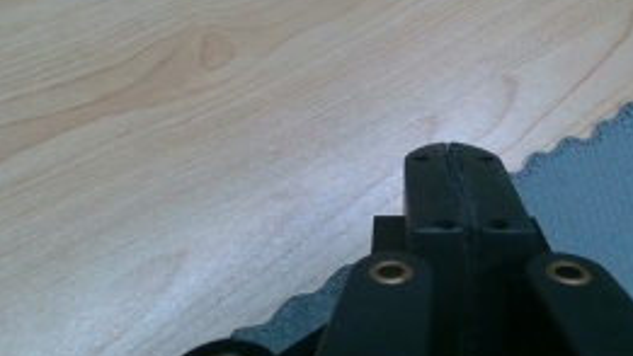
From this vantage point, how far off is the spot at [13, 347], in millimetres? 136 millimetres
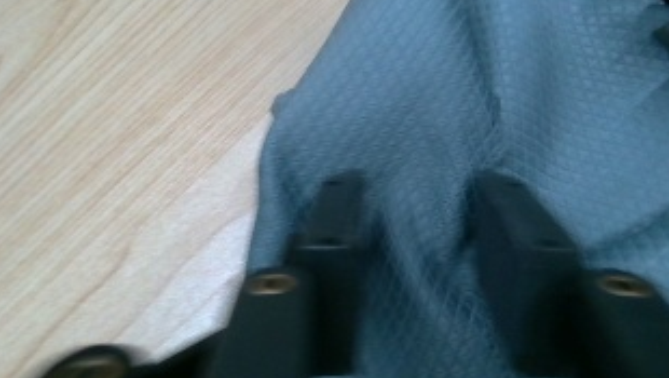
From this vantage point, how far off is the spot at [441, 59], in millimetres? 98 millimetres
